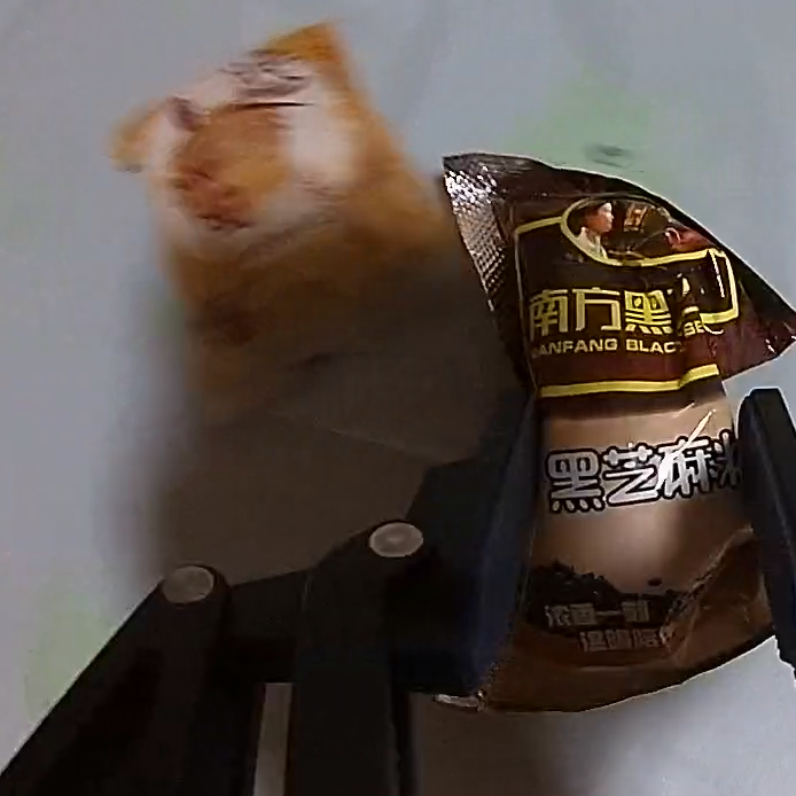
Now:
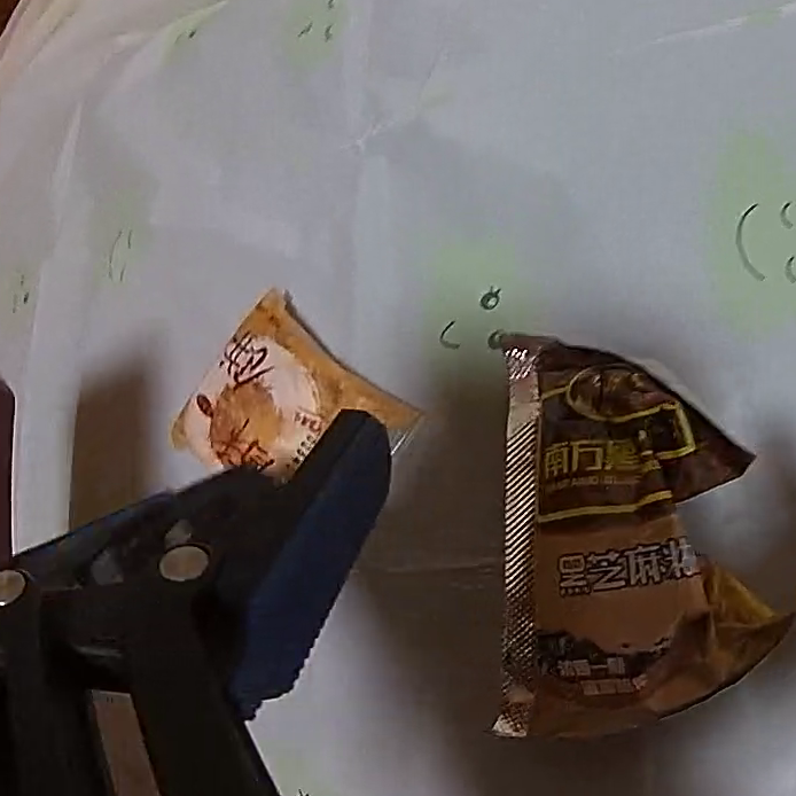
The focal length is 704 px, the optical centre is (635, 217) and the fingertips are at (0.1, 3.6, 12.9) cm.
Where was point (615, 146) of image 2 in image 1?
out of view
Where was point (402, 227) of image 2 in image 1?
[522, 30]
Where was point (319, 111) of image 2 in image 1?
out of view
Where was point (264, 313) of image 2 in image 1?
[313, 40]
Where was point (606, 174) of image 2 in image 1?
[779, 90]
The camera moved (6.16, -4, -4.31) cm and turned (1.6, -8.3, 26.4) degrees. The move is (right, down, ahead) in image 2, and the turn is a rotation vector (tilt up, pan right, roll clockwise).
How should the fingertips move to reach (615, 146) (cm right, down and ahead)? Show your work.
Same point in image 1: out of view, so can't triangulate
Depth by eye ≈ 24.4 cm
Right of the camera = (x - centre x) × depth / focal length = (615 - 635) × 24.4 / 704 = -0.7 cm
Down from the camera = (y - centre y) × depth / focal length = (146 - 217) × 24.4 / 704 = -2.5 cm
Offset = (right, down, depth) - fingertips = (-0.7, -2.5, 24.4) - (0.1, 3.6, 12.9) = (-0.8, -6.1, 11.5) cm
Between the fingers? no
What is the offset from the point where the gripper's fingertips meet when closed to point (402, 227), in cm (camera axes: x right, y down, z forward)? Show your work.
Same point in image 1: (522, 30)
Lens distortion: small
Corrected for the turn = (522, 30) rotated by (-1.6, 8.3, -26.4) degrees = (557, 99)
Parallax in x = 557 - 402 = 155 px
Pixels from centre = 557 - 635 = -78 px
Depth = (focal length × move right - pixels from centre × move ahead) / parallax = (704 × 6.16 - (-78) × (-4.31)) / 155 = (4336.64 - 336.18) / 155 = 4000.46 / 155 = 25.8 cm
Right of the camera ≈ -8.9 cm
Down from the camera ≈ 0.4 cm
Offset = (right, down, depth) - fingertips = (-8.9, 0.4, 25.8) - (0.1, 3.6, 12.9) = (-9.0, -3.2, 12.9) cm
Between the fingers? no
